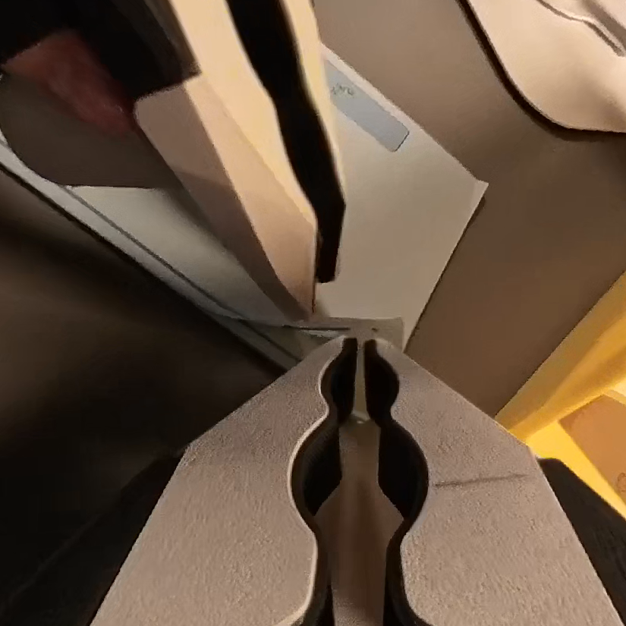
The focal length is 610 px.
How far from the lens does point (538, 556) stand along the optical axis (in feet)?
0.239

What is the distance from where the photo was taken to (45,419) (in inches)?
5.33

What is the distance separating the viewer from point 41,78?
0.128 metres

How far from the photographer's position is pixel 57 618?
70 millimetres

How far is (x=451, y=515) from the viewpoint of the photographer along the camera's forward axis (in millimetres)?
80

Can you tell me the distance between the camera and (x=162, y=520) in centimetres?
8.3

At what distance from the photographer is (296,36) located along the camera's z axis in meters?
0.149

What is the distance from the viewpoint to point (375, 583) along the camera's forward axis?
146 mm
